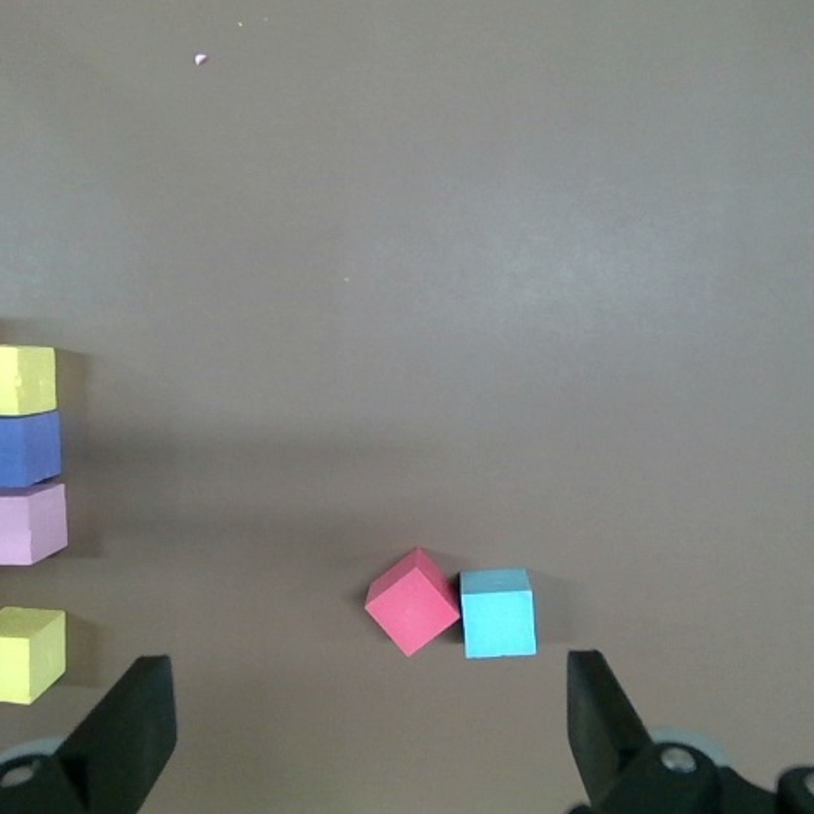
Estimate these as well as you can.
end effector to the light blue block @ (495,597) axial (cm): 40
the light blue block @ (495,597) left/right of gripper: right
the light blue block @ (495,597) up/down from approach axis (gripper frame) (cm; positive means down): 14
